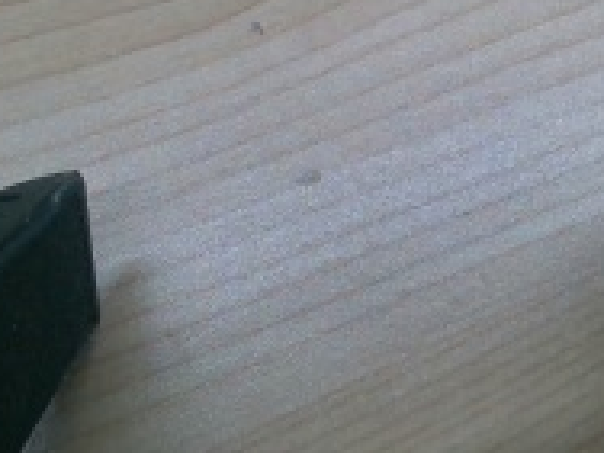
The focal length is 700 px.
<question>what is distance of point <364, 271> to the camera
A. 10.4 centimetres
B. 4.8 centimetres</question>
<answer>A.</answer>
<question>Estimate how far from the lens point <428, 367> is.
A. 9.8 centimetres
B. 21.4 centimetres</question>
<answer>A.</answer>
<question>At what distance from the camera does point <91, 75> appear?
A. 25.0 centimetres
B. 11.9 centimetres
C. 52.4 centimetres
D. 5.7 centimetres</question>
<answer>B.</answer>
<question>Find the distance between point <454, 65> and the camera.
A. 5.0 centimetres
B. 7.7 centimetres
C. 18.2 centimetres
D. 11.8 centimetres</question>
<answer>D.</answer>
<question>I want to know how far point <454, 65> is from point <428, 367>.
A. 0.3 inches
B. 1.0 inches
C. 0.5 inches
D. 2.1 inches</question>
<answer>D.</answer>
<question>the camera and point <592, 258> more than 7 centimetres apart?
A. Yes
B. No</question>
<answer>A.</answer>
